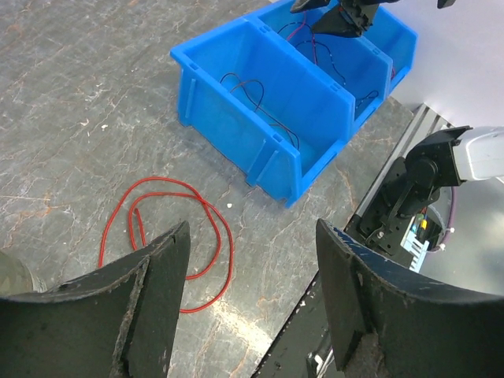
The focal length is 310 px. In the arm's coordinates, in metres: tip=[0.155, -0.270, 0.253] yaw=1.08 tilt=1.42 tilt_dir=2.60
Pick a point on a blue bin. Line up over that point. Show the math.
Blue bin: pixel (282, 139)
Going straight down, the gripper lands at: (191, 312)
Gap right in the picture ≈ 0.073 m
Gap up in the picture ≈ 0.175 m
Picture right, in the arm's axes = (cos(yaw), sin(yaw)) = (cos(1.08), sin(1.08)) = (0.471, 0.882)
Picture up, in the arm's axes = (-sin(yaw), cos(yaw)) = (-0.882, 0.471)
Move = gap right · picture right + gap up · picture up = 0.073 · (0.471, 0.882) + 0.175 · (-0.882, 0.471) = (-0.120, 0.147) m
Goal = tip + move = (0.155, -0.270) + (-0.120, 0.147) = (0.035, -0.123) m
Length of the move = √((-0.120)² + 0.147²) = 0.190 m
Lined up already (within 0.02 m)? 0.190 ≥ 0.02, so no
